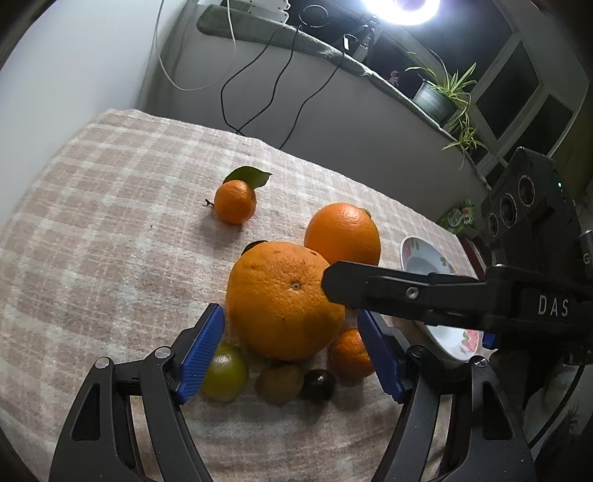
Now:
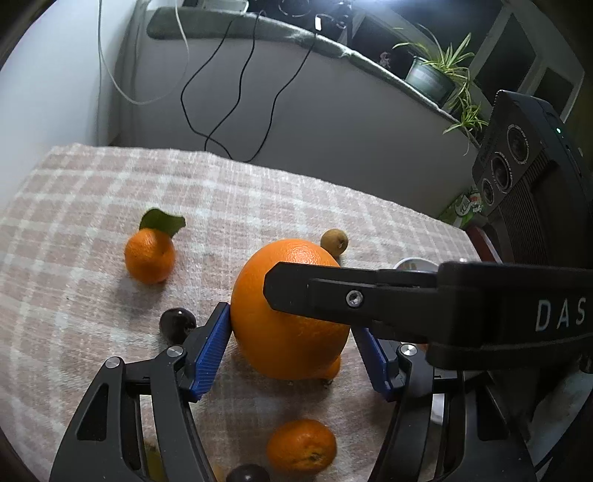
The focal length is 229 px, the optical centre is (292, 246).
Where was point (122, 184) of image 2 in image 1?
[194, 150]
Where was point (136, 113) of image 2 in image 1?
[173, 98]
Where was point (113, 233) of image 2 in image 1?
[192, 183]
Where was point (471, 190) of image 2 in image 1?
[463, 204]
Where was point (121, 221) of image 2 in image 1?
[199, 176]
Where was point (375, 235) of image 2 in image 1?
[385, 221]
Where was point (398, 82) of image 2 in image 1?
[407, 102]
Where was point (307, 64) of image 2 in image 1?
[334, 78]
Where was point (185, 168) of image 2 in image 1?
[245, 148]
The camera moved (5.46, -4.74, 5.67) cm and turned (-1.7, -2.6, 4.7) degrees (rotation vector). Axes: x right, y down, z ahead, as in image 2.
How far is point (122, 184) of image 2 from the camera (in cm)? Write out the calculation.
In image 1: (194, 150)
Lens distortion: too large to triangulate
Estimated depth ≈ 17.2 cm
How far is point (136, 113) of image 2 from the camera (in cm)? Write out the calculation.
In image 1: (173, 98)
Lens distortion: too large to triangulate
Estimated depth ≈ 36.7 cm
